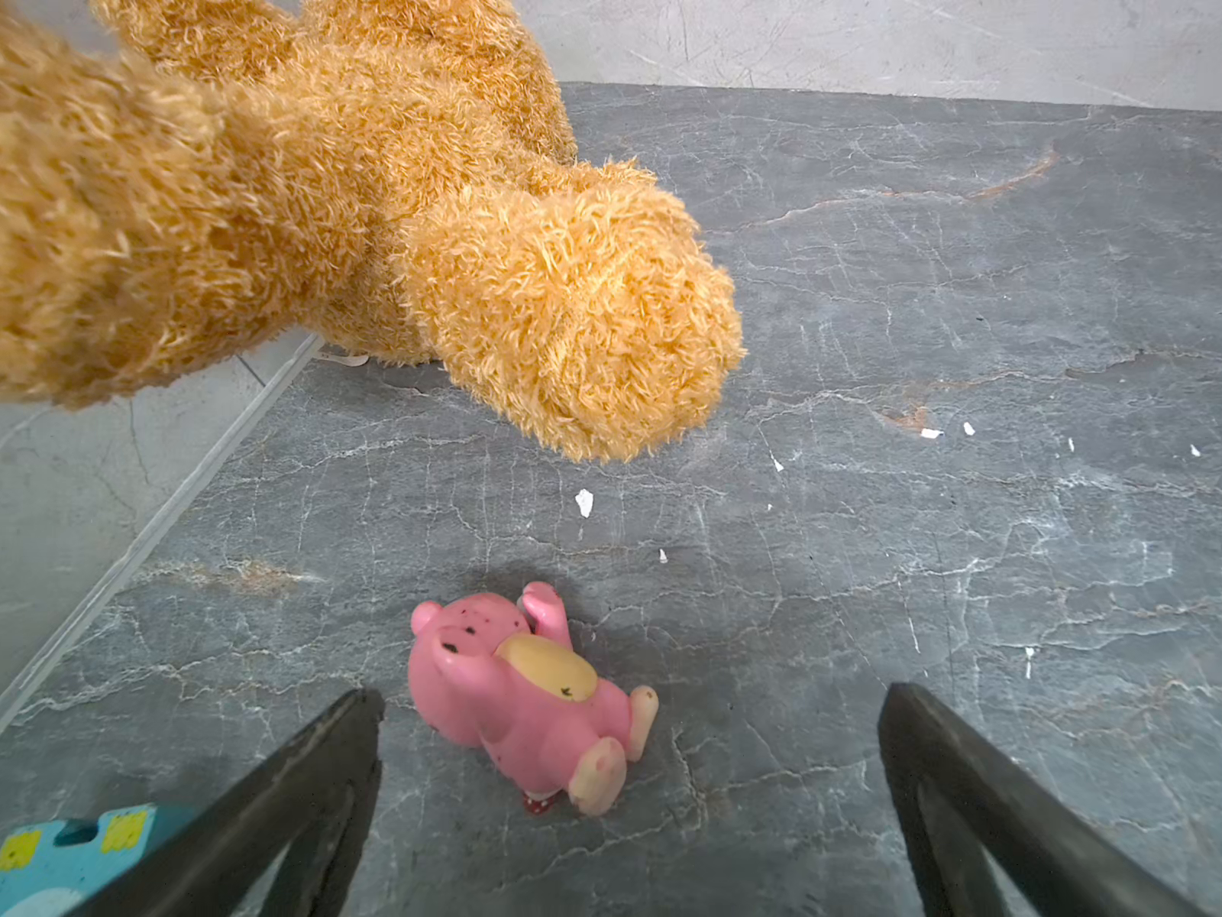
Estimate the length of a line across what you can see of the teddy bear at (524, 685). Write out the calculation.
Physical span ≈ 6.5 cm
Opposite edges: (426, 601), (626, 773)
Span in pixels = √((626 - 426)² + (773 - 601)²) = 264 px
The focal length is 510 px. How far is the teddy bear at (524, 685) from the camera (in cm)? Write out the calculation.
Distance = focal length · physical span / span in pixels = 510 · 6.5 / 264 = 12.6 cm
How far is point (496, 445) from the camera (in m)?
0.202
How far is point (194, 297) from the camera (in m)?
0.101
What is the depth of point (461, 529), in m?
0.181
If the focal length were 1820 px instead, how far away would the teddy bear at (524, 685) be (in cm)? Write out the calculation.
Distance = focal length · physical span / span in pixels = 1820 · 6.5 / 264 = 44.8 cm
